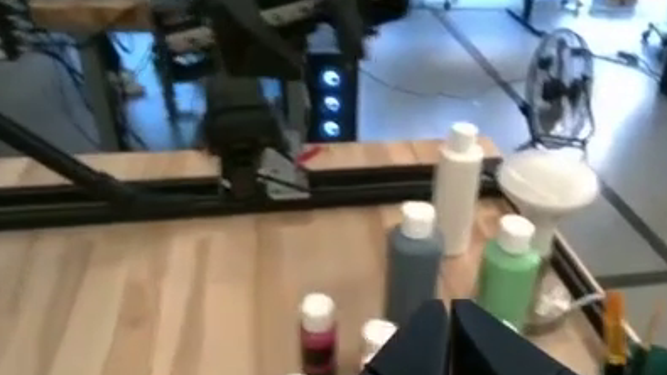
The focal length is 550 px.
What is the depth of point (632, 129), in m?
3.03
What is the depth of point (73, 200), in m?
0.70
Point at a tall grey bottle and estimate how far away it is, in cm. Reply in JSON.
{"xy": [414, 244], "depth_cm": 46.4}
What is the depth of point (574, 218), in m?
2.27
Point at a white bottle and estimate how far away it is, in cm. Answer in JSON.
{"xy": [460, 168], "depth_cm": 60.2}
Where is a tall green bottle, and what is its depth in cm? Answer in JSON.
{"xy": [504, 282], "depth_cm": 46.1}
